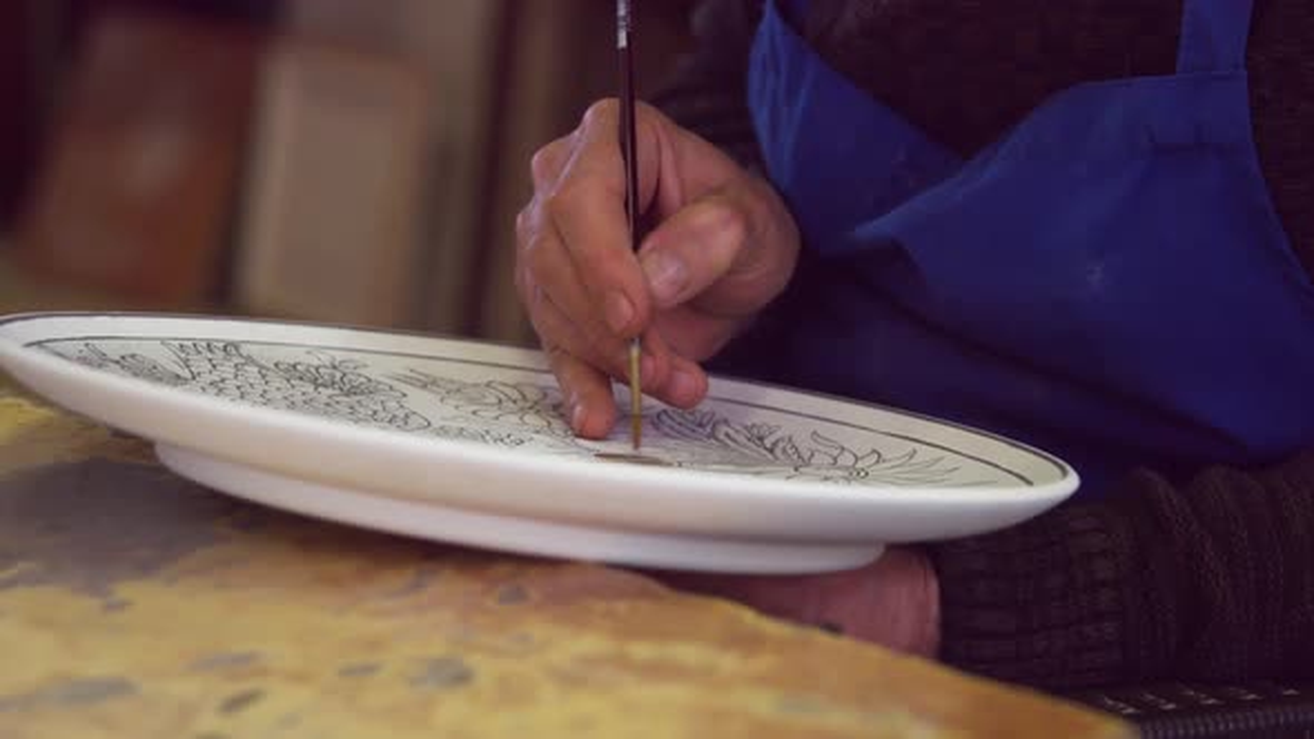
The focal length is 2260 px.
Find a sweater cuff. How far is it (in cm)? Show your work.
Location: (1050, 602)
Edge pixels: (940, 602), (1170, 597)
Apparent size = √((1170 − 940)² + (602 − 597)²) = 230 px
Physical size ≈ 8.0 cm
Depth = focal length × physical size ÷ apparent size = 2260 × 8.0 ÷ 230 = 78.6 cm
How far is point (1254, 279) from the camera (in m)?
0.865
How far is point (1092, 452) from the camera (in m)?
0.941
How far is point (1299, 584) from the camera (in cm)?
80.9
